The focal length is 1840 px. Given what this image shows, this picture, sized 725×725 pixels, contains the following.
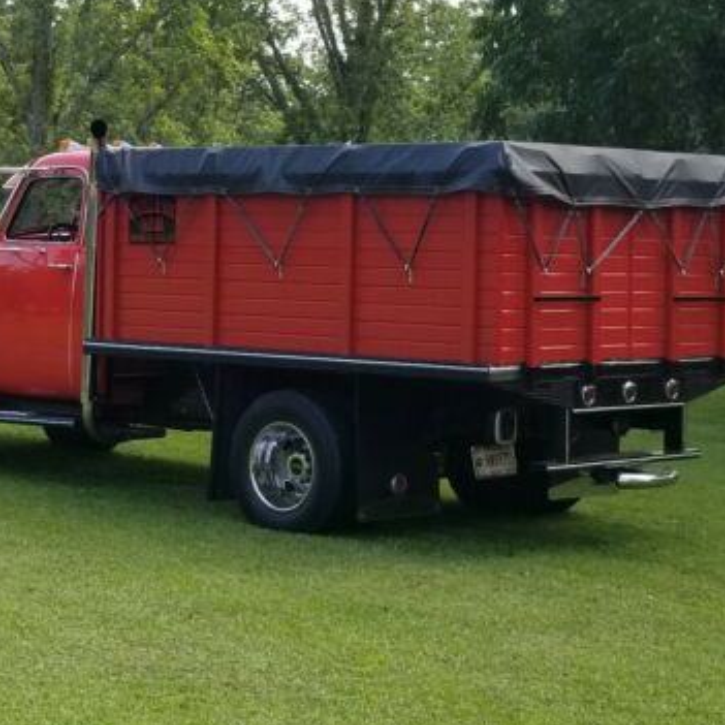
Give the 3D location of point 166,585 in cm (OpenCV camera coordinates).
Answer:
(-93, 105, 866)

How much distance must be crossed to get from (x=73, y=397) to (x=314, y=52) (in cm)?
3830

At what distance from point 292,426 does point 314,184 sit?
139cm

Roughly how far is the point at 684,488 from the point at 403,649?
5835 millimetres

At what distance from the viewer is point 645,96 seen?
19.1m

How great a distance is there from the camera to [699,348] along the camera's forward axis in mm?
10898

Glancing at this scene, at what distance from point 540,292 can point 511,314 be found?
279mm

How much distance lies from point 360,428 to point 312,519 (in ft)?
1.90

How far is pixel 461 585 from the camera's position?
903 cm

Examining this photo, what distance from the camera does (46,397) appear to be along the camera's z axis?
1218 centimetres

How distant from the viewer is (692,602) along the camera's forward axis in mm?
8818

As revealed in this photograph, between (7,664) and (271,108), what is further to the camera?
(271,108)

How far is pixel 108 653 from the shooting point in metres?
7.23

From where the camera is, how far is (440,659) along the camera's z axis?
738 cm

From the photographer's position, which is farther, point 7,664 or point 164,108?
point 164,108

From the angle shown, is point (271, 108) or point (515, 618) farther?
point (271, 108)

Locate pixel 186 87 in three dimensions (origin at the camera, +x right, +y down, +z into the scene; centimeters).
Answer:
(-320, -501, 3338)

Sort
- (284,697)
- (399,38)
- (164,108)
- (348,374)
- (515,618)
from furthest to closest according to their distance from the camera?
(399,38) > (164,108) > (348,374) > (515,618) > (284,697)

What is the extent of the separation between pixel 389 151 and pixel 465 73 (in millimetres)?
38387

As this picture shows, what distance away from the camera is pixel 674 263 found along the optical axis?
10693mm

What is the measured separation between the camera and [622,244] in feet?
33.7

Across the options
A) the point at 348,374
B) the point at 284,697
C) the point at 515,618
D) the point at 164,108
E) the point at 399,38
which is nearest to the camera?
the point at 284,697

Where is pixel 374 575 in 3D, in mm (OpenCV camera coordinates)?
(61, 1063, 9203)
